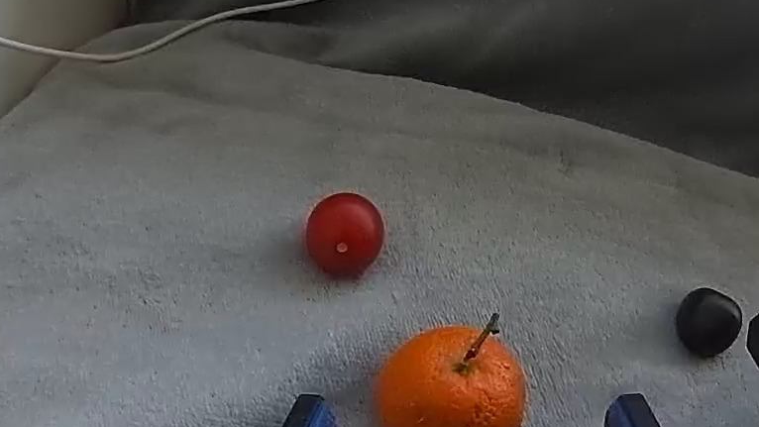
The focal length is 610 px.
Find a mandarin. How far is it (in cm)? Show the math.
Position in the image: (451, 397)
Edges: (378, 423), (524, 375)
Span in the image = √((524 − 378)² + (423 − 375)²) = 154 px
Actual span ≈ 3.8 cm
Distance from the camera = focal length × actual span / span in the image = 610 × 3.8 / 154 = 15.1 cm
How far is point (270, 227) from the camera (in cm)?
19.0
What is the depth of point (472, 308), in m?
0.190
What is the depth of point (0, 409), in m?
0.119
